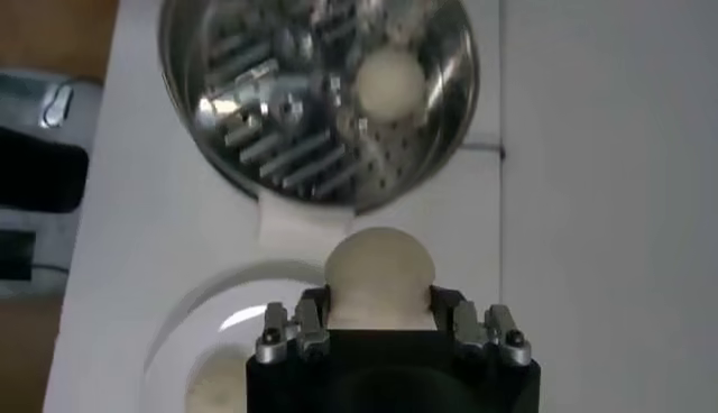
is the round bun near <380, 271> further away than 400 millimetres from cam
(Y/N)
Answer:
N
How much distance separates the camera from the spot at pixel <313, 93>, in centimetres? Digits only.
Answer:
41.9
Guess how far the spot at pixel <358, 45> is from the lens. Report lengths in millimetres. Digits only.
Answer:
417
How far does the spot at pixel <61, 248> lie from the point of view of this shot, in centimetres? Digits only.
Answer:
90.1
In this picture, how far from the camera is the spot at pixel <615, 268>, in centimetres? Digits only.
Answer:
55.8
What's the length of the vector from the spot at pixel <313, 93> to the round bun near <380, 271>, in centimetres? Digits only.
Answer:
27.3
